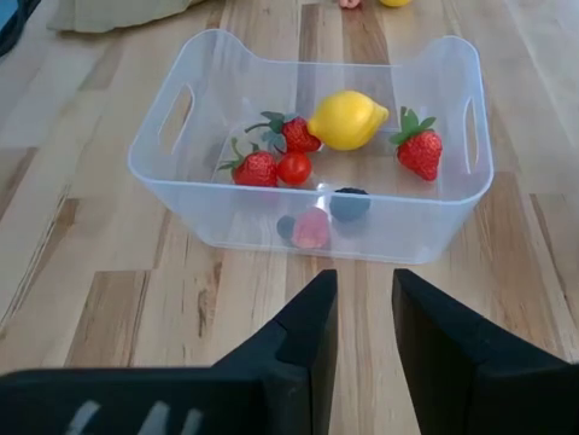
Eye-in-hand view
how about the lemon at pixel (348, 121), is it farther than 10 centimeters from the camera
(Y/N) Y.
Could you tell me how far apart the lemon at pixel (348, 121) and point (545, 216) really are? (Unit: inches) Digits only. 6.2
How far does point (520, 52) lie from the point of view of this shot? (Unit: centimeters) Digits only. 35.8
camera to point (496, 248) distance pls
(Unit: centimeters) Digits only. 25.3
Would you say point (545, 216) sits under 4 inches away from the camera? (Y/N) N.
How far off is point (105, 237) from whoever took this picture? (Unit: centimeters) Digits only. 29.8
